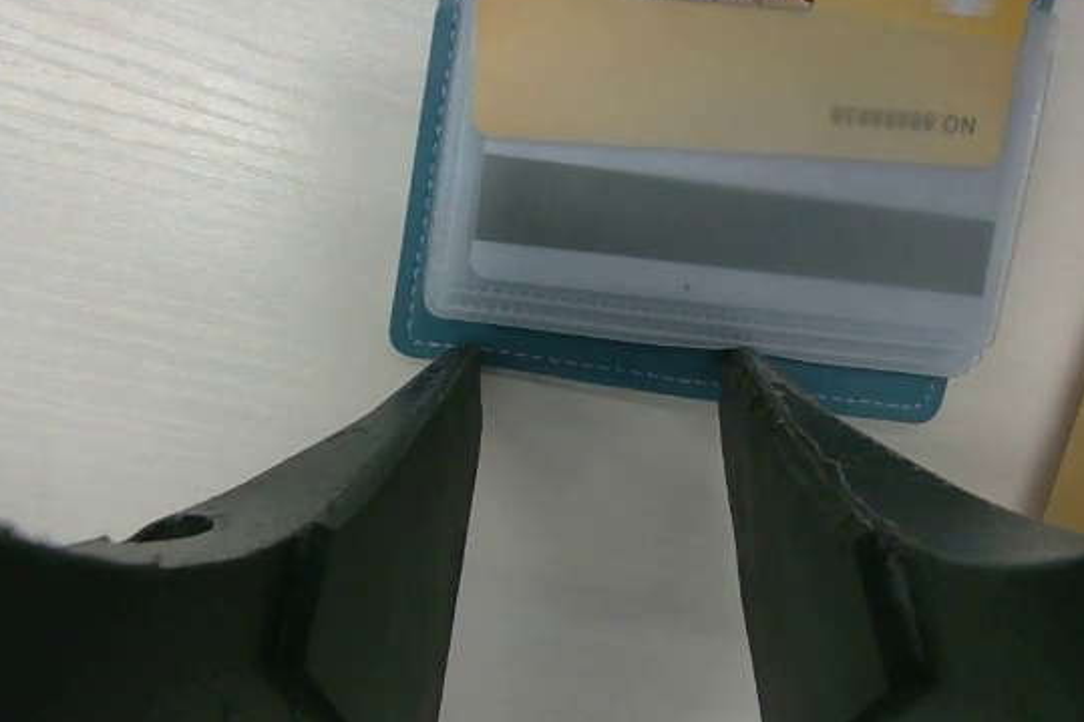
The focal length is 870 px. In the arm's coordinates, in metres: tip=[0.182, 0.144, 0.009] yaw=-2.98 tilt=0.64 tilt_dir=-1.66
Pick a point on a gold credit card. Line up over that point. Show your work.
Gold credit card: at (712, 17)
Going straight down, the gripper lands at: (594, 357)
Offset right in the picture ~ 0.016 m
Offset up in the picture ~ 0.057 m
Picture right, in the arm's axes = (cos(yaw), sin(yaw)) = (cos(-2.98), sin(-2.98)) = (-0.987, -0.161)
Picture up, in the arm's axes = (-sin(yaw), cos(yaw)) = (0.161, -0.987)
Move = offset right * picture right + offset up * picture up = 0.016 * (-0.987, -0.161) + 0.057 * (0.161, -0.987) = (-0.007, -0.059) m
Goal = tip + move = (0.182, 0.144) + (-0.007, -0.059) = (0.175, 0.085) m
Distance to move = sqrt((-0.007)**2 + (-0.059)**2) = 0.059 m
Already lined up (within 0.02 m)? 0.059 >= 0.02, so no
